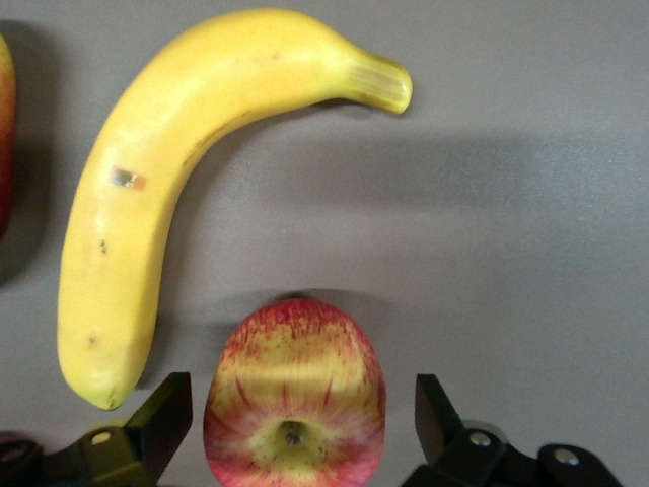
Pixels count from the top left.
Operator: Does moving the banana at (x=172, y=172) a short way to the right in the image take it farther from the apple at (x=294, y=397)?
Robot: no
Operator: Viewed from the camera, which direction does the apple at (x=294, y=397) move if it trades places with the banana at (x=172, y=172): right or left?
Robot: left
